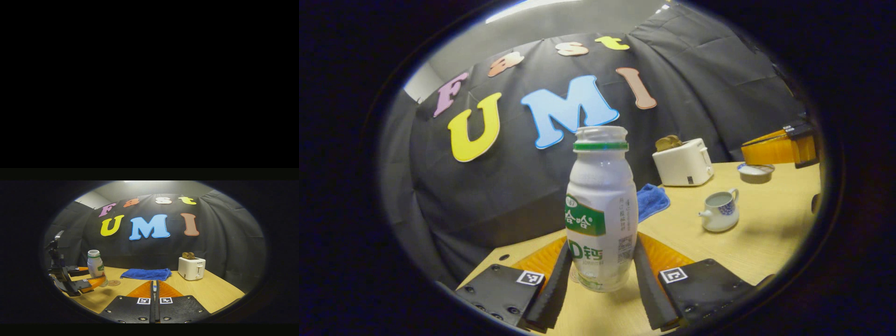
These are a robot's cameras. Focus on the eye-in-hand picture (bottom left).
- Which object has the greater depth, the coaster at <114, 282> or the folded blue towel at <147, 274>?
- The folded blue towel
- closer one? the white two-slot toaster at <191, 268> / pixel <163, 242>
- The white two-slot toaster at <191, 268>
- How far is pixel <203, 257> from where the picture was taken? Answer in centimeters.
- 54.3 cm
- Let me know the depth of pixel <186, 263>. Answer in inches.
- 15.8 in
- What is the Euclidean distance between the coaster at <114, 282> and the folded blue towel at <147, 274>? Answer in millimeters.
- 233 mm
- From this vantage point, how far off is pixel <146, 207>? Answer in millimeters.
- 661 mm
